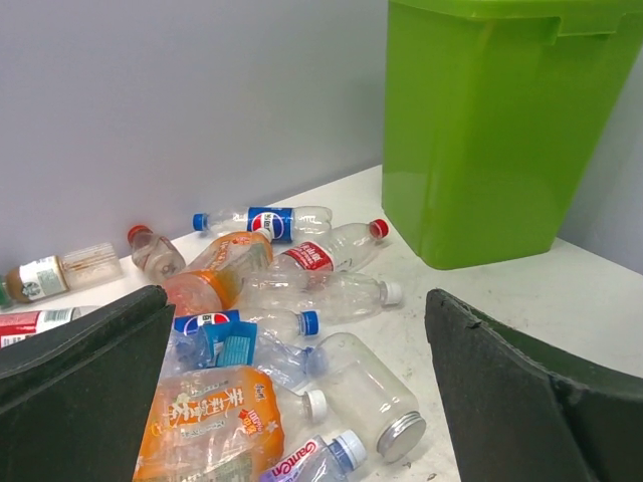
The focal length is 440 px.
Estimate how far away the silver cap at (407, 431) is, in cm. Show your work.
True size ≈ 5.0 cm
Endpoints: (381, 454), (422, 419)
Size in pixels = √((422 - 381)² + (454 - 419)²) = 54 px
Distance = focal length · true size / size in pixels = 440 · 5.0 / 54 = 40.7 cm
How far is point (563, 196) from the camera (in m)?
0.648
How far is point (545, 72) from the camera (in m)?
0.509
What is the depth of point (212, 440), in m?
0.381
